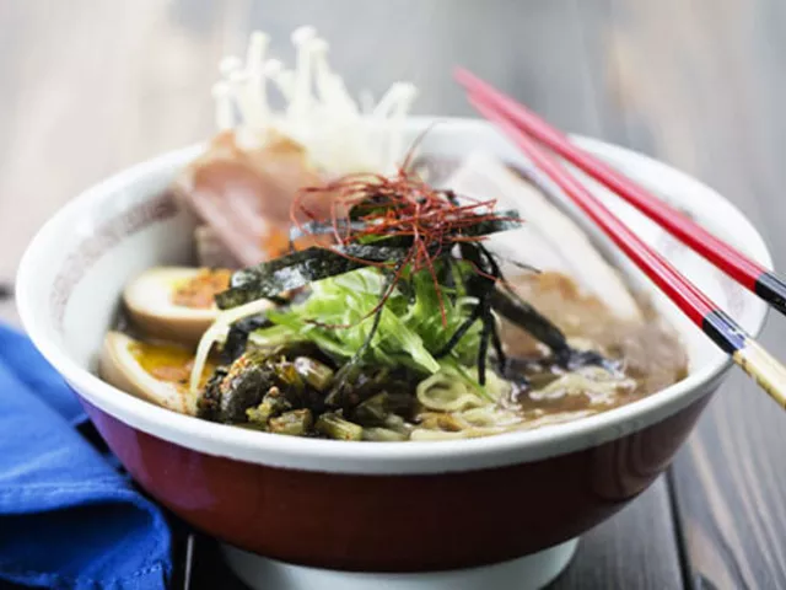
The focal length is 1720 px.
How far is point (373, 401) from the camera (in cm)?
48.4
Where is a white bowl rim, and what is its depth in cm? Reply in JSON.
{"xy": [378, 455], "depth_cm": 41.7}
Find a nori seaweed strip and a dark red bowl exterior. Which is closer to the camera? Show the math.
Nori seaweed strip: pixel (359, 226), depth ≈ 50.7 cm
Dark red bowl exterior: pixel (400, 499), depth ≈ 43.0 cm
Comparison: 43.0 < 50.7
Closer: dark red bowl exterior
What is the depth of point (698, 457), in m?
0.564
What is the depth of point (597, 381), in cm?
51.7
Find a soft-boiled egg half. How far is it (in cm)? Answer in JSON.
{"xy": [150, 371], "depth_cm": 51.7}
